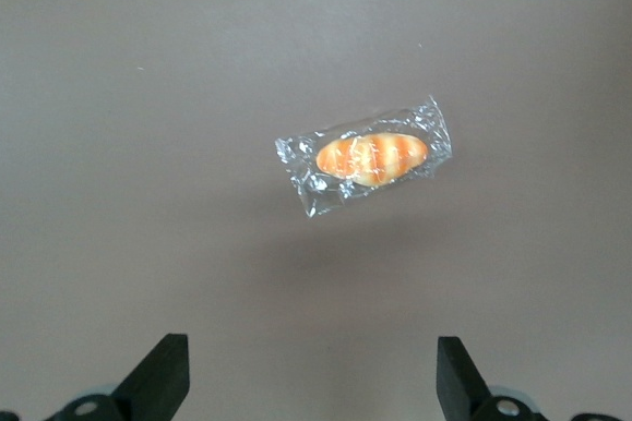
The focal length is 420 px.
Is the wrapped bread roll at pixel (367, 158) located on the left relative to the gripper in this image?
no
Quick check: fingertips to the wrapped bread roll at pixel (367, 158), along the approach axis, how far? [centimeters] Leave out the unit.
33.8
